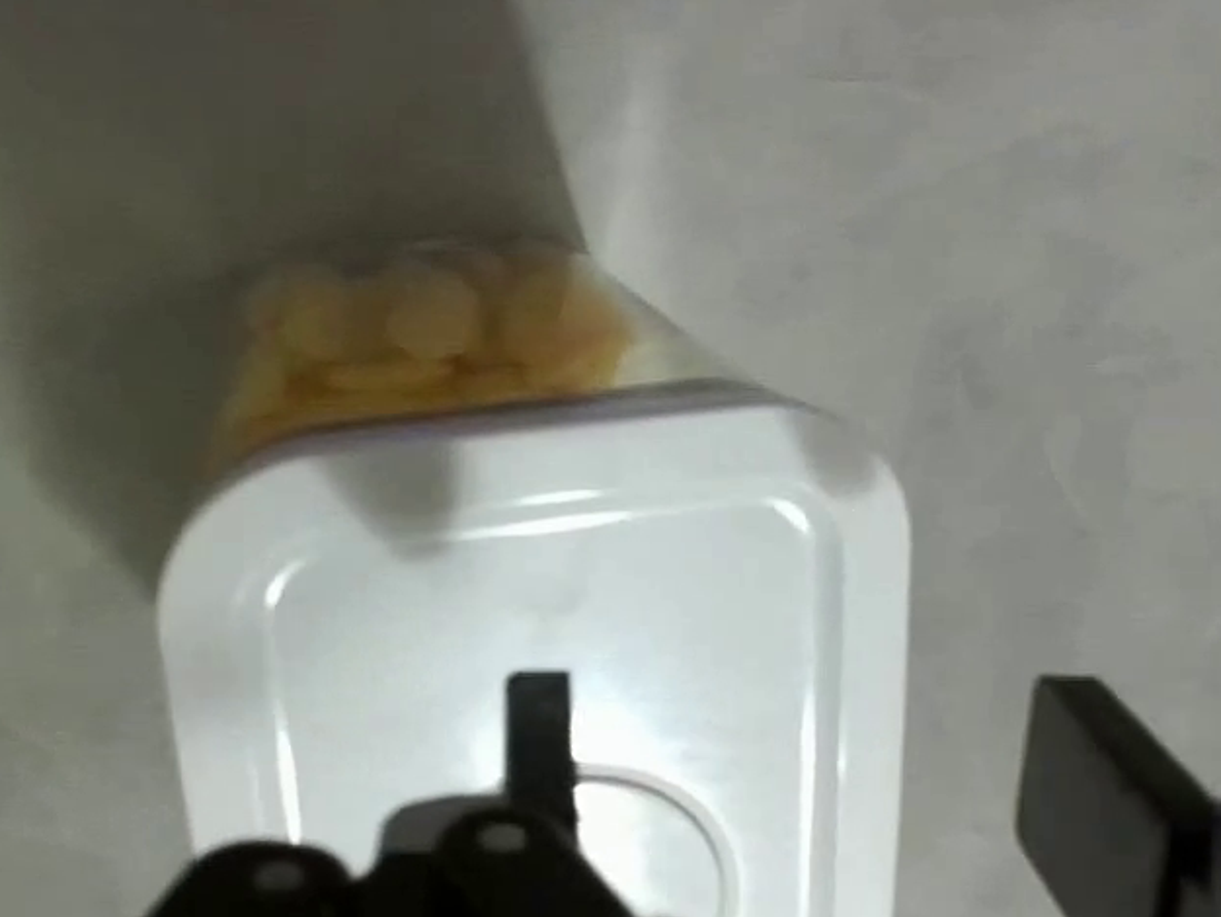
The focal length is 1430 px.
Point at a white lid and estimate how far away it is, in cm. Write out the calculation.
Pixel: (629, 543)
Endpoints: (171, 699), (899, 733)
Size in pixels = √((899 − 171)² + (733 − 699)²) = 729 px
Actual size ≈ 10.6 cm
Distance from the camera = focal length × actual size ÷ size in pixels = 1430 × 10.6 ÷ 729 = 20.8 cm
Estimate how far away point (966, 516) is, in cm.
39.3
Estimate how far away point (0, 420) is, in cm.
33.6
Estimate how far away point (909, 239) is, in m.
0.358
